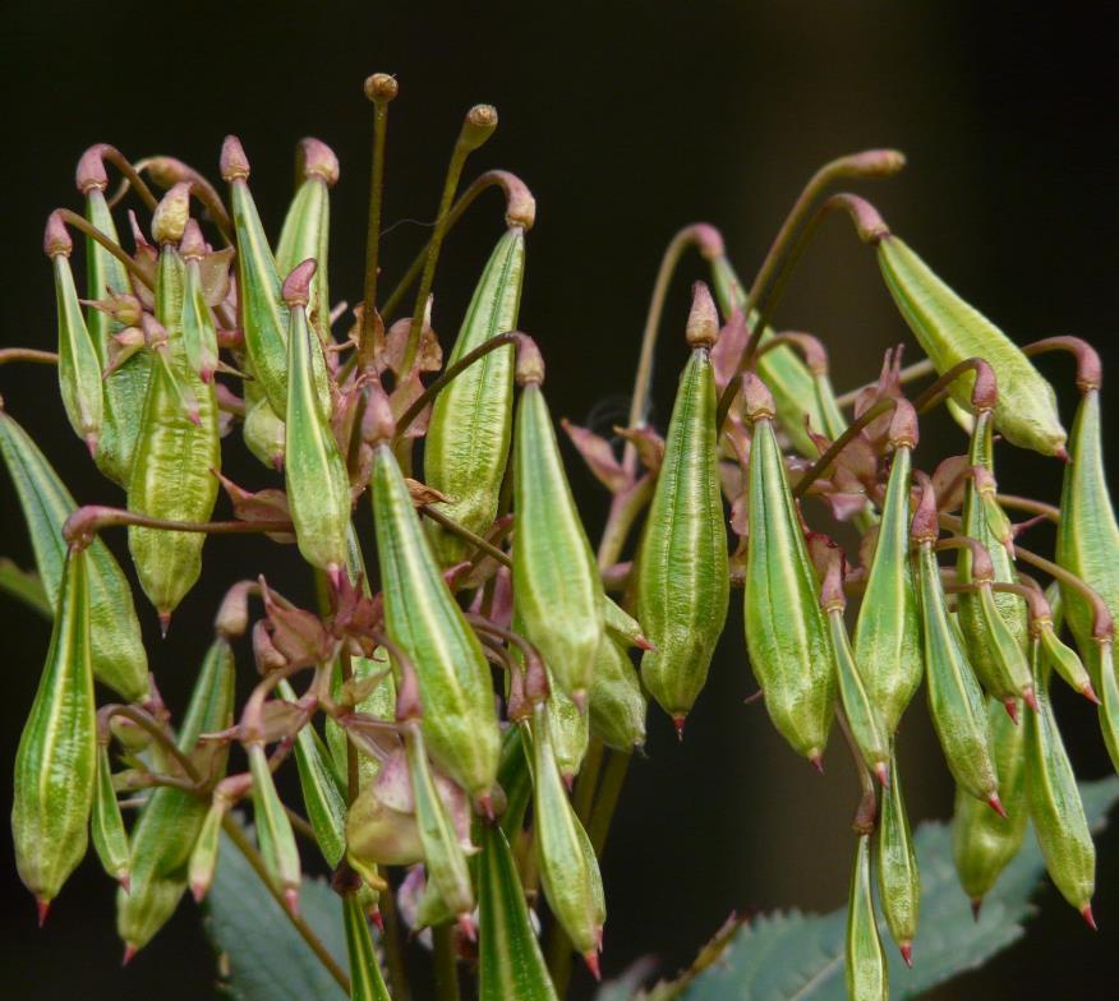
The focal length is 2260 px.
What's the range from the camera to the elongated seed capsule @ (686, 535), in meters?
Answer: The depth is 0.147 meters.
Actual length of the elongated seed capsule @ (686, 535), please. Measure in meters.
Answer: I make the elongated seed capsule @ (686, 535) about 0.029 meters.
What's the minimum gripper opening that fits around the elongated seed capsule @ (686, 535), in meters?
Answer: Something like 0.005 meters.
